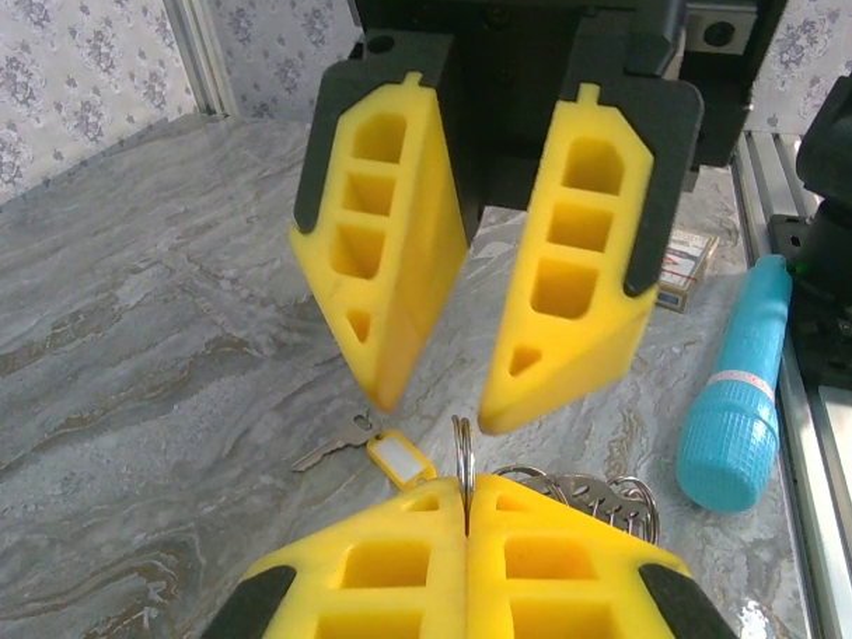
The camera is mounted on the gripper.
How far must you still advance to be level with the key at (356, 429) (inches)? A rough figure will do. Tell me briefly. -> About 7 inches along the axis.
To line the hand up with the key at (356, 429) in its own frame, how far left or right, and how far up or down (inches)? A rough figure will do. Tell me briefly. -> Go 2 inches to the left and 5 inches down.
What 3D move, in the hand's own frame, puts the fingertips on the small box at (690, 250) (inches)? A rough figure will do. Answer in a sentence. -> You'd move 7 inches to the right, 3 inches down and 13 inches forward.
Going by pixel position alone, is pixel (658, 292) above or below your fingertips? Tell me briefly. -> In the picture, pixel (658, 292) is above the fingertips.
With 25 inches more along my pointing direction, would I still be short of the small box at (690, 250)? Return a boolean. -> false
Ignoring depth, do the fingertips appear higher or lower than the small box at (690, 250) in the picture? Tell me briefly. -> The fingertips are lower in the picture.
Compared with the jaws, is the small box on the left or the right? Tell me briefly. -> Right, I think.
